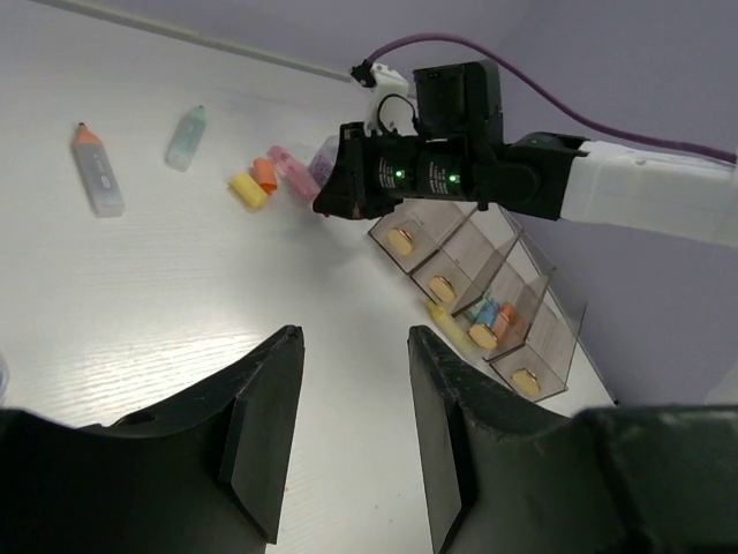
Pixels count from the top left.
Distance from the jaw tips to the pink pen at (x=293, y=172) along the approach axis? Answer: 37.1 centimeters
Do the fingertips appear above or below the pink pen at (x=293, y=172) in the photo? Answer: Below
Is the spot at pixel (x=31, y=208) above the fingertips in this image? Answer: Yes
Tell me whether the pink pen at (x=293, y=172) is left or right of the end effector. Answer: Left
